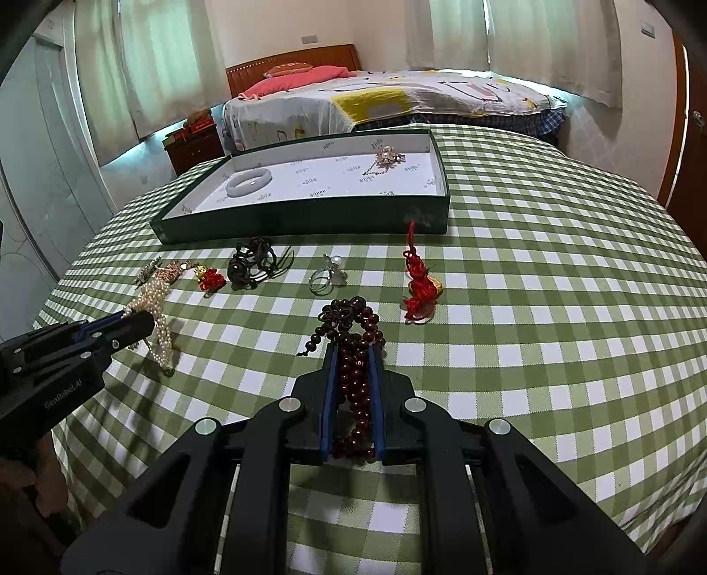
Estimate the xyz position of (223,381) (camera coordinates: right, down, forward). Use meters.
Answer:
(-0.080, 0.058, 0.146)

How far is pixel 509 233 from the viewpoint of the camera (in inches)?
8.10

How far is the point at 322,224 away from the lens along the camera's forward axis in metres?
0.23

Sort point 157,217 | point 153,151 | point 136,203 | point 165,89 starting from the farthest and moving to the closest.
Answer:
point 153,151
point 165,89
point 136,203
point 157,217

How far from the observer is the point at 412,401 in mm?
74

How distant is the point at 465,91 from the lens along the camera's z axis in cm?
77.5

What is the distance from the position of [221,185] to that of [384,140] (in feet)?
0.87

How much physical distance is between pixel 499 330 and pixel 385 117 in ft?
2.17

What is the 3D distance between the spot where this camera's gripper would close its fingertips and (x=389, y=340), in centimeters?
3.1

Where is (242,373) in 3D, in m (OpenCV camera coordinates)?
(-0.067, 0.053, 0.148)

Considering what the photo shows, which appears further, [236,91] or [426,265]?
[236,91]

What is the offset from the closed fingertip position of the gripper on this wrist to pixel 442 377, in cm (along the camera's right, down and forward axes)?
(4.5, 1.2, 0.3)

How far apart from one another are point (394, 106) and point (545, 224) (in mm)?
579

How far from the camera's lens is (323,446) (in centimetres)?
6.1

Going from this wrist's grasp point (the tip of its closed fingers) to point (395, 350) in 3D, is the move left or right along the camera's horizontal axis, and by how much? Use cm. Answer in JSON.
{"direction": "right", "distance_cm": 2.2}

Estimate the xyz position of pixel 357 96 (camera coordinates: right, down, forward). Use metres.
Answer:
(0.009, -0.469, 0.563)

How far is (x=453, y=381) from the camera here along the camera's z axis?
12.9 cm

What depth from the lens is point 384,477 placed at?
10.0cm

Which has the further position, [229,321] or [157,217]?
[157,217]

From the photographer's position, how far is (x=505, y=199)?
0.25 meters

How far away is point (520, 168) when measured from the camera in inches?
11.87

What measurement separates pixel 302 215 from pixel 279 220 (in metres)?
0.02

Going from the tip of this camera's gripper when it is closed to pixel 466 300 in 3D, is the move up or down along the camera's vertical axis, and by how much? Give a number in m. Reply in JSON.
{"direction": "up", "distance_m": 0.027}

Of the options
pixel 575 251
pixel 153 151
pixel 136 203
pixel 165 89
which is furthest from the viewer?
pixel 153 151

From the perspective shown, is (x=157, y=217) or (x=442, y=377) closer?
(x=442, y=377)

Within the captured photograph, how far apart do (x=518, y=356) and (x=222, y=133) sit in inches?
103.09

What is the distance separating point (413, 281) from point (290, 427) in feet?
0.40
